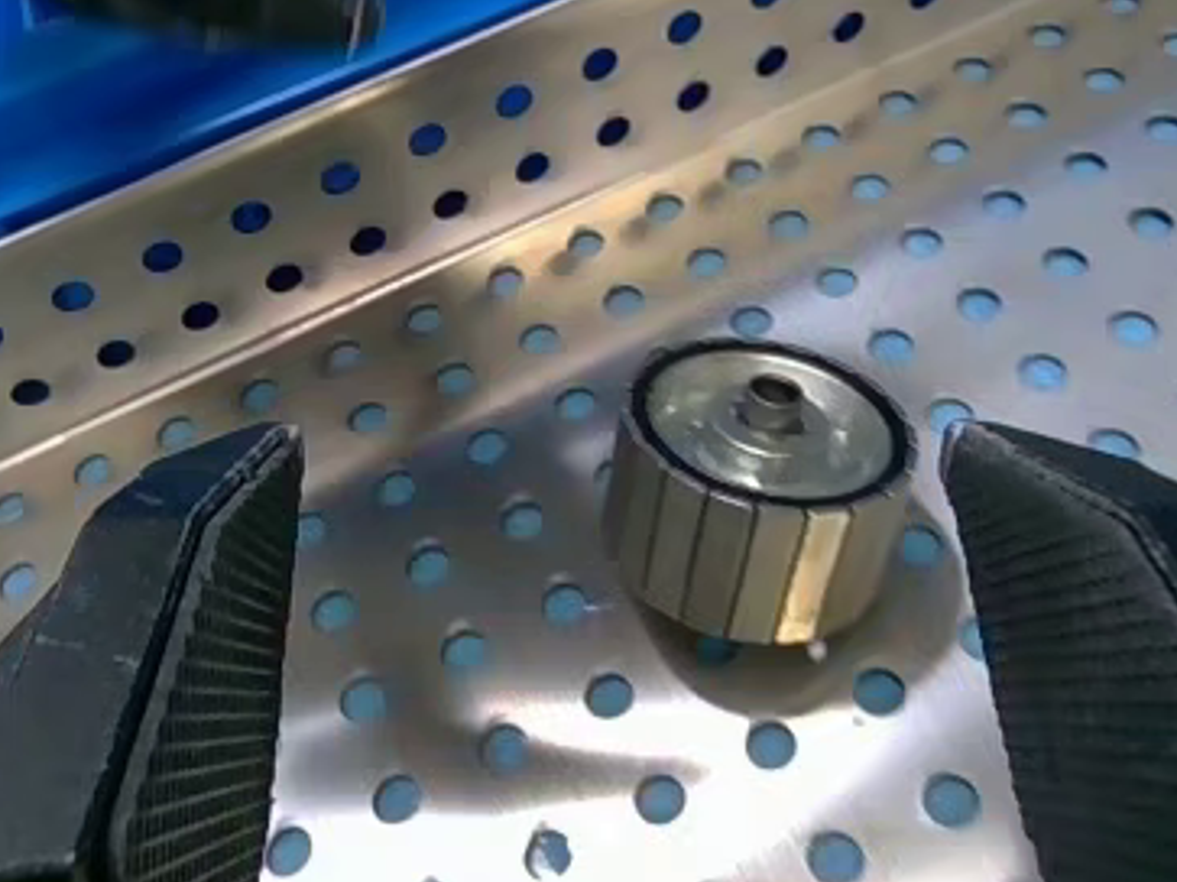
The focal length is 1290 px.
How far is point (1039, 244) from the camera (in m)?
0.197
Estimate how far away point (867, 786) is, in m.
0.152
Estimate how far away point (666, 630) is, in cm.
17.1
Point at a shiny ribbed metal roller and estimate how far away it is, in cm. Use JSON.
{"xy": [760, 458], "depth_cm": 15.0}
